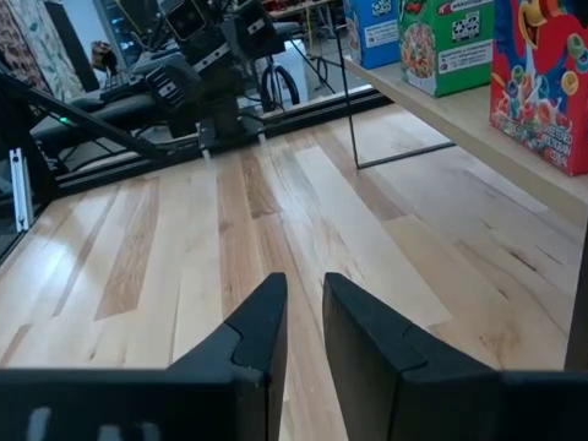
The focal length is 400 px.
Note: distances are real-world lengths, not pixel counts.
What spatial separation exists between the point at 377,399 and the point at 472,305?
27.5 centimetres

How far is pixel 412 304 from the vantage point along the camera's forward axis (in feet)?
1.058

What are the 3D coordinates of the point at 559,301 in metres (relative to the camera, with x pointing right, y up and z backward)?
(0.192, -0.059, -0.297)

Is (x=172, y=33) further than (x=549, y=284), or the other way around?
(x=172, y=33)

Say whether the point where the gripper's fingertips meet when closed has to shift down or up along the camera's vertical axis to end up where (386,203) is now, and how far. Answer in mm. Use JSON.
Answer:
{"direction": "up", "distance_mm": 38}

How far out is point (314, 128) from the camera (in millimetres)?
743

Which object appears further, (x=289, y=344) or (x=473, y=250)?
(x=473, y=250)

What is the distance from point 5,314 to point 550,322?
527mm

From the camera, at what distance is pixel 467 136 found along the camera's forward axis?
0.713 feet

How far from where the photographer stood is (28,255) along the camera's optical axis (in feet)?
1.773

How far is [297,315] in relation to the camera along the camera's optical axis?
1.109 ft

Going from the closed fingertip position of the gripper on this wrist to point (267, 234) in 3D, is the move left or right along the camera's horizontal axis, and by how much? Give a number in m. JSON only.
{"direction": "left", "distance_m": 0.035}

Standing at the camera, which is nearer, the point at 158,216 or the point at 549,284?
the point at 549,284

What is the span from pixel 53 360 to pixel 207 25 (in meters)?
0.447

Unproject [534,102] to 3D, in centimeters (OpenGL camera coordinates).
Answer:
(10.1, 5.0, -17.2)

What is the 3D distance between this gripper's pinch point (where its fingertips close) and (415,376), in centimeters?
5.4

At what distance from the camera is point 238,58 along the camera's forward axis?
49.4 centimetres

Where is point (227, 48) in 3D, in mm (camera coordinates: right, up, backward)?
(-93, 238, -541)

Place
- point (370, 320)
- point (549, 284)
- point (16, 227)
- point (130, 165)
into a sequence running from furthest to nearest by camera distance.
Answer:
point (130, 165)
point (16, 227)
point (549, 284)
point (370, 320)

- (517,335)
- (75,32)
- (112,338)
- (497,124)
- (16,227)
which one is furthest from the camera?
(75,32)

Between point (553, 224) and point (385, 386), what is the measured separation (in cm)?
38.0

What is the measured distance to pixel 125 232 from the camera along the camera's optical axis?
54.1 cm

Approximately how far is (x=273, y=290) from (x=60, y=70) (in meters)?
6.078

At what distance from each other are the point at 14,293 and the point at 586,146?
0.560 m

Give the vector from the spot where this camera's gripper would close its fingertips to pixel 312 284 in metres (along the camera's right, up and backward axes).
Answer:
(0.013, -0.040, -0.259)

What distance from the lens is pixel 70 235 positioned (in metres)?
0.567

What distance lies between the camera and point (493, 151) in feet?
0.644
